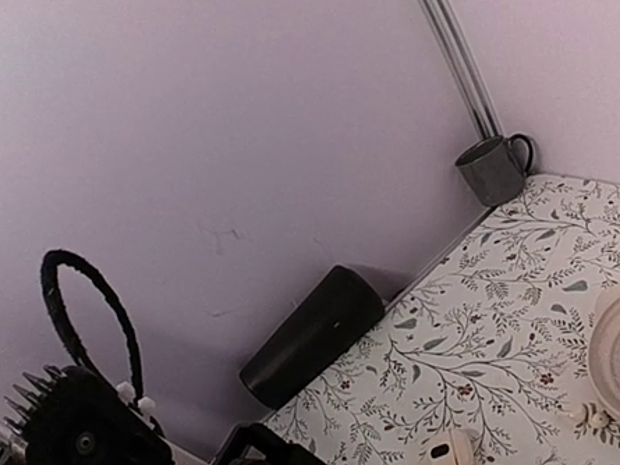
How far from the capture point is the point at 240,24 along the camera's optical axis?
0.565 meters

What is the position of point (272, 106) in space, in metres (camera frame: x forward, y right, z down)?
(0.607, -0.050, -0.164)

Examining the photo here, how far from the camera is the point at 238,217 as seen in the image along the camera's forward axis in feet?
2.023

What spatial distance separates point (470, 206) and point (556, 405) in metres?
0.449

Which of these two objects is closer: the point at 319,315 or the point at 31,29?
the point at 31,29

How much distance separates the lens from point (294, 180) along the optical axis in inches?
25.20

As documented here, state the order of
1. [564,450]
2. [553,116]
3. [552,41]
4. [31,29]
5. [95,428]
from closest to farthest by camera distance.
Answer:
[95,428] → [564,450] → [31,29] → [552,41] → [553,116]

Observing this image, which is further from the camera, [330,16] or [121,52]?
[330,16]

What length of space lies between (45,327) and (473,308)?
0.539 meters

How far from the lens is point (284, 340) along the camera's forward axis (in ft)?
2.029

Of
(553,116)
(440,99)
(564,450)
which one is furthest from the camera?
(440,99)

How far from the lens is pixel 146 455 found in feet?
0.432

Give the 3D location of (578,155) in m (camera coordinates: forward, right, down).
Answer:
(0.631, 0.402, -0.122)

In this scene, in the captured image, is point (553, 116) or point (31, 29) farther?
point (553, 116)

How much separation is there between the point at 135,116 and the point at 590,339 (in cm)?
57.1

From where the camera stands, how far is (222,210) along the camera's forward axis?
605 millimetres

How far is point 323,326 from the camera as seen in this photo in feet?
2.010

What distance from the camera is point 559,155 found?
666mm

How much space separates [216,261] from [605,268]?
489mm

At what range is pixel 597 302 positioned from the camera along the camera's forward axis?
444 millimetres

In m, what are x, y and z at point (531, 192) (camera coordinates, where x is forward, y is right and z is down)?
(0.694, 0.348, -0.066)

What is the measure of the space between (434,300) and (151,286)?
1.222ft

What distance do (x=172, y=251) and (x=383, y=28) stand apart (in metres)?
0.433
